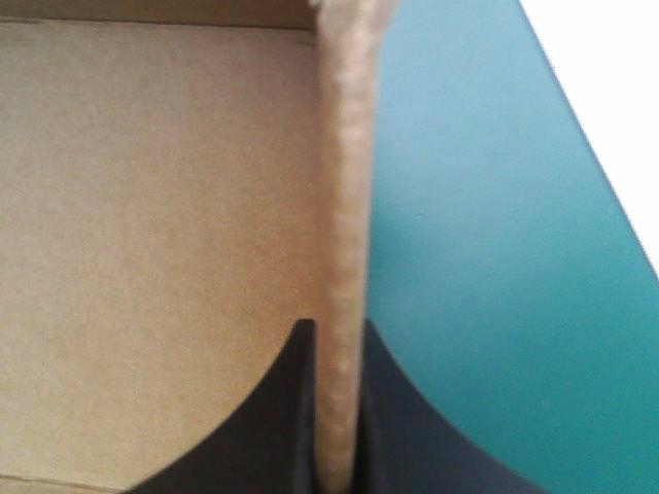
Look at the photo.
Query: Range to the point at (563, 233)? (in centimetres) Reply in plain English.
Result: The point at (563, 233) sits about 23.2 cm away.
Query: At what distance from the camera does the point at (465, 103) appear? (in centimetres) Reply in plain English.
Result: About 22.5 cm.
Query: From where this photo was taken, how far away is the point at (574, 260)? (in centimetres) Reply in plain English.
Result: 23.3 cm, roughly.
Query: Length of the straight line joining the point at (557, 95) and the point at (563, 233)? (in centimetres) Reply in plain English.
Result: That's roughly 6.1 cm.
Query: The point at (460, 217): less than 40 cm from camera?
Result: Yes
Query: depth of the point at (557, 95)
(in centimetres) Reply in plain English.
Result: Depth: 22.5 cm.
